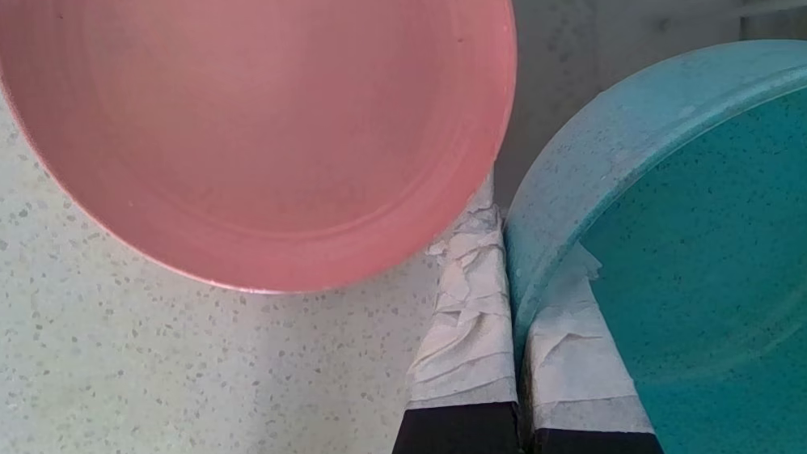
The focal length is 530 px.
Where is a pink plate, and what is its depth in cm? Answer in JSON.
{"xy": [249, 116], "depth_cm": 23.8}
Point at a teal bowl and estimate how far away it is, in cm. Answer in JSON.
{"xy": [742, 277], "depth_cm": 17.0}
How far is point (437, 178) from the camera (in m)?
0.26
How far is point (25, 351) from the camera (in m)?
0.26
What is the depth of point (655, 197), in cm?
15.1
